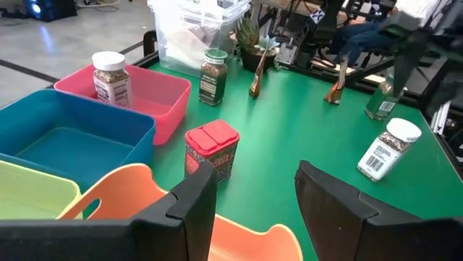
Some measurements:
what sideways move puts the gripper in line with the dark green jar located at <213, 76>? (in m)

left: 0.052 m

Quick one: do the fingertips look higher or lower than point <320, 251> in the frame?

higher

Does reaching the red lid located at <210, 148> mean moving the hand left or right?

left

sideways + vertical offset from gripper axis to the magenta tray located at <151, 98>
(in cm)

left: 18.7 cm; down: 4.5 cm

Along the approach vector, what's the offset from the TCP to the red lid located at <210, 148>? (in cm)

17.7 cm

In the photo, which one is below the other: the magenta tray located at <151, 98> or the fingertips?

the fingertips

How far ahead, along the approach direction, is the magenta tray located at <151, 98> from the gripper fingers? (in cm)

39.9 cm

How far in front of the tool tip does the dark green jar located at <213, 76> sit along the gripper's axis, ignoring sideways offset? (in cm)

39.0 cm

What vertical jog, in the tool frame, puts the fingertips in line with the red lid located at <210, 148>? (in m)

down: 0.064 m

